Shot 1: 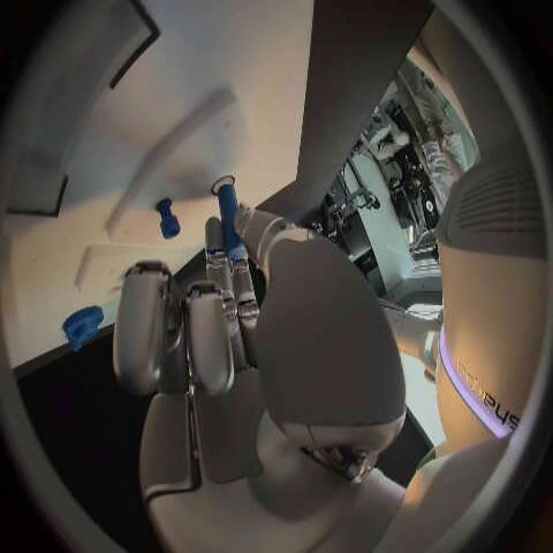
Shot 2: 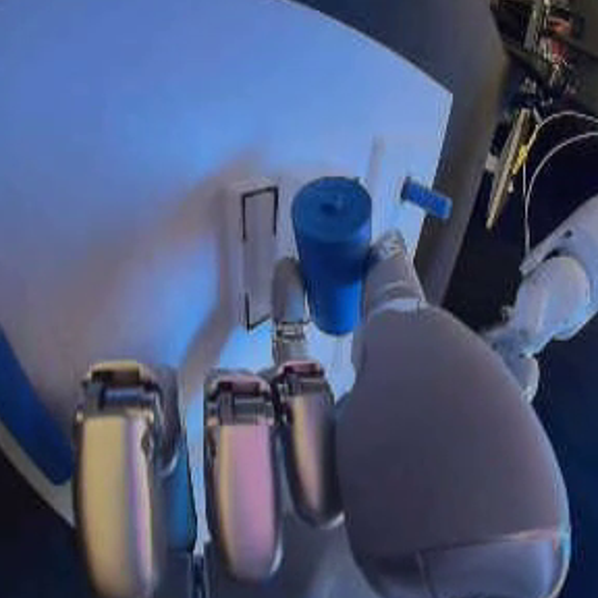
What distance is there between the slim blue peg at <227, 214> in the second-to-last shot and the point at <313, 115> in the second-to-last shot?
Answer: Close to 10.6 cm.
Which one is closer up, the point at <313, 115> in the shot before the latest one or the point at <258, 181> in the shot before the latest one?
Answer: Closer: the point at <313, 115> in the shot before the latest one
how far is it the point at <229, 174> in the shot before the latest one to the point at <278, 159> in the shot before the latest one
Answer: 5.8 cm or so.
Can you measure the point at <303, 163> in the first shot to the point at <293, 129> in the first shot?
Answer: Close to 7.6 cm.
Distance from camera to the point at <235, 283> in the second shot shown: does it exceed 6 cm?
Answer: Yes
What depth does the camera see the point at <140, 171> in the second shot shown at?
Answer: Close to 8.7 cm.
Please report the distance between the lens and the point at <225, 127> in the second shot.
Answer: Somewhere near 10.4 cm.
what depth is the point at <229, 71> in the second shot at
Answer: About 9.5 cm.
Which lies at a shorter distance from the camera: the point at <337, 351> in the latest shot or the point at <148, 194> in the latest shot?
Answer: the point at <148, 194> in the latest shot
